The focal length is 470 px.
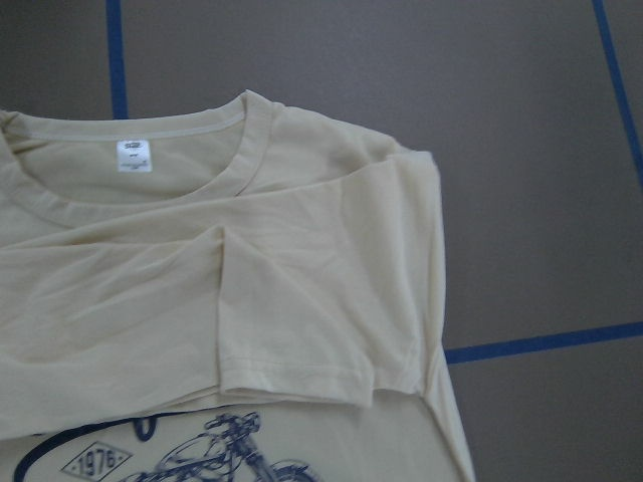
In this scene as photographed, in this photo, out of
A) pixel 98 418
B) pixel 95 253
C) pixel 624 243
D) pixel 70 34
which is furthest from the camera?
pixel 624 243

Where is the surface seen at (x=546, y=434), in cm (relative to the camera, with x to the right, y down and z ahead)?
(15.6, 13.3, 32.4)

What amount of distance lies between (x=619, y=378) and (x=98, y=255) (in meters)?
0.375

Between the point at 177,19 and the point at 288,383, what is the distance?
0.273 meters

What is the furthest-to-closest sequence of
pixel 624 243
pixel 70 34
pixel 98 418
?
pixel 624 243 → pixel 70 34 → pixel 98 418

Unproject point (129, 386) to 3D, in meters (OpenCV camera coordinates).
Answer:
(-0.119, 0.088, 0.288)

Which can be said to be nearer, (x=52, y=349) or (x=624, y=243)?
(x=52, y=349)

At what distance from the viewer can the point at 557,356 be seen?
33.6cm

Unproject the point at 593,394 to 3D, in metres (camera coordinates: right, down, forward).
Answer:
(0.195, 0.108, 0.335)

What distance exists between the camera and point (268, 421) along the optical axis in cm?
29.9

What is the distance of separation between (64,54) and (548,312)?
0.392 meters

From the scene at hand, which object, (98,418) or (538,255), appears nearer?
(98,418)

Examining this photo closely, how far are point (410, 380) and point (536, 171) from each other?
0.190m

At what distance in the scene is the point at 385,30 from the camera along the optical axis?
369 mm

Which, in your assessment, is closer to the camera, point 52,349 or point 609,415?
point 52,349

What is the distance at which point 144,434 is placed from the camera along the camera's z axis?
11.29 inches

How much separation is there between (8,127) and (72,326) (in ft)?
0.467

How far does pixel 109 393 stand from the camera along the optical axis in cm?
28.6

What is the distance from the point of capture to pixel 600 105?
15.17 inches

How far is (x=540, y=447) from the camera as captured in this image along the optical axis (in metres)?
0.321

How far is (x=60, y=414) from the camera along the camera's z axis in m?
0.280

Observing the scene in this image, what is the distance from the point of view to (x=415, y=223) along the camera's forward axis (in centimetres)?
33.3

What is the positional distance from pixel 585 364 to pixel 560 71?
23.5 centimetres
